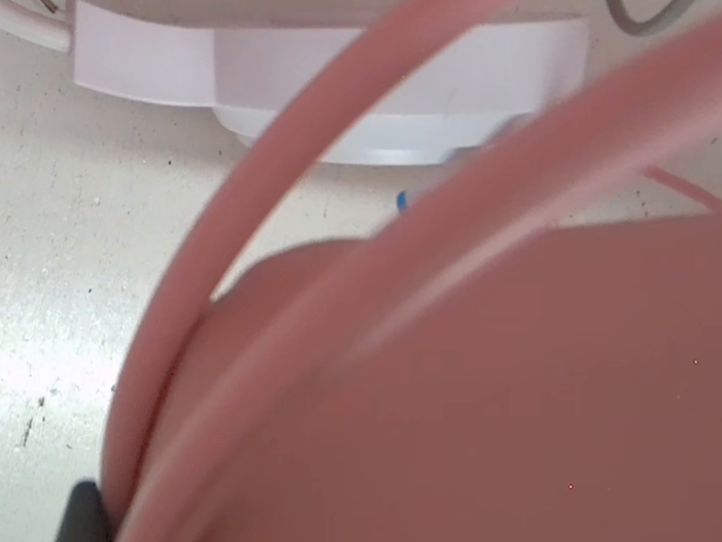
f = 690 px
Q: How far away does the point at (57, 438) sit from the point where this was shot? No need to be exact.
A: 0.24 meters
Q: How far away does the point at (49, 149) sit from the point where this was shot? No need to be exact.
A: 0.20 meters
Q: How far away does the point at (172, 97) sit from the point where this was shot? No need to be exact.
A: 0.16 meters
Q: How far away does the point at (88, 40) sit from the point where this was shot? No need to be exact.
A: 0.15 meters
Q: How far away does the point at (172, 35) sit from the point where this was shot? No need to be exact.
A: 0.15 meters
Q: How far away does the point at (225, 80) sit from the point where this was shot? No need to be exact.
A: 0.16 meters
